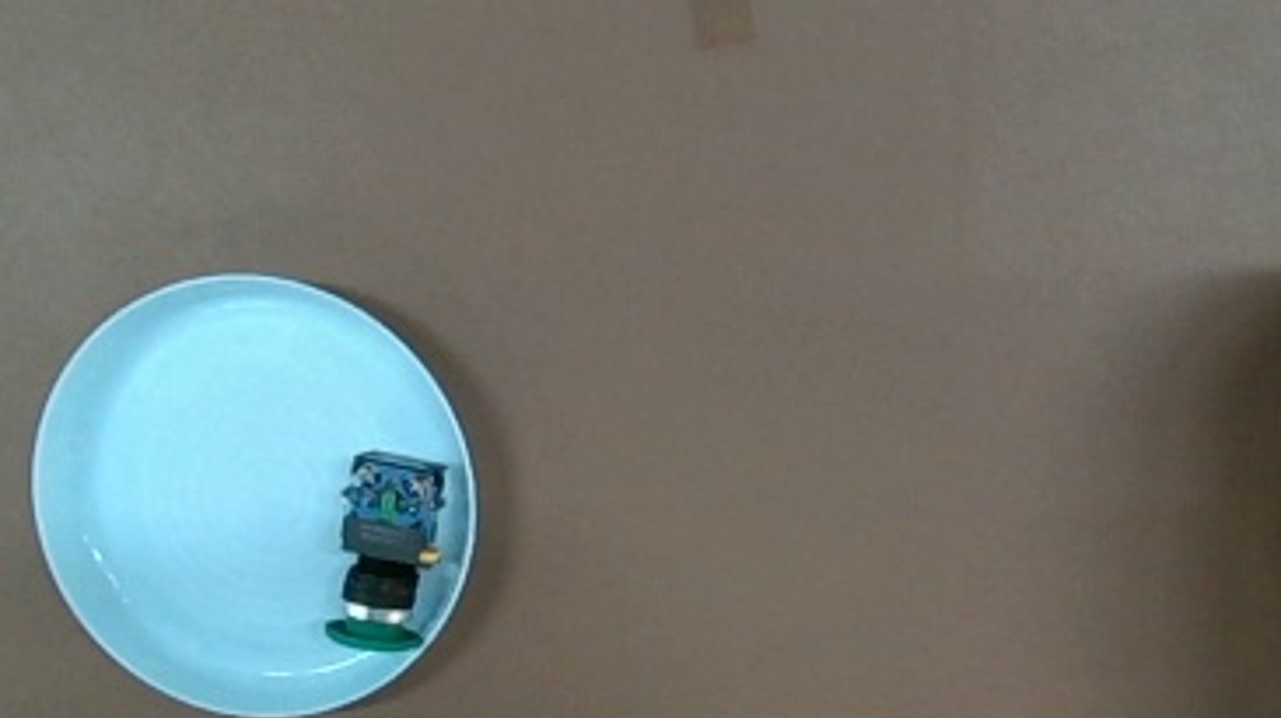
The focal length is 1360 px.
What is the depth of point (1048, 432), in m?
0.557
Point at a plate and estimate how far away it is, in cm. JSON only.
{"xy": [208, 422], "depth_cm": 56.4}
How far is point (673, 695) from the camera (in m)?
0.581
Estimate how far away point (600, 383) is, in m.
0.560
